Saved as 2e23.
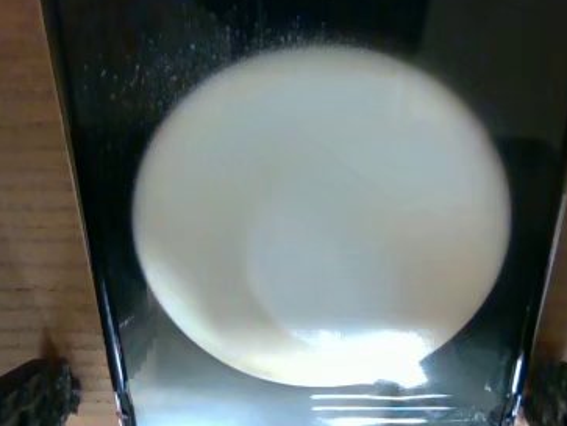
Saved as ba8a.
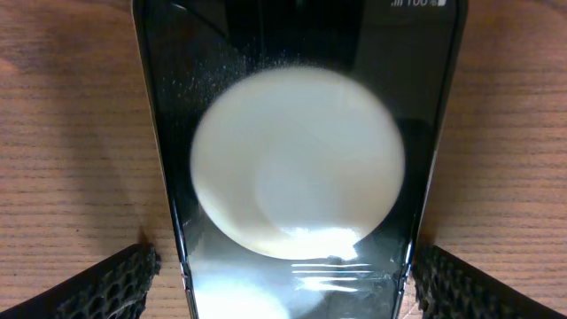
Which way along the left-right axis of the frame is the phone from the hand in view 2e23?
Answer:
Right
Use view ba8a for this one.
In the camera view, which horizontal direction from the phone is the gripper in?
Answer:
Left
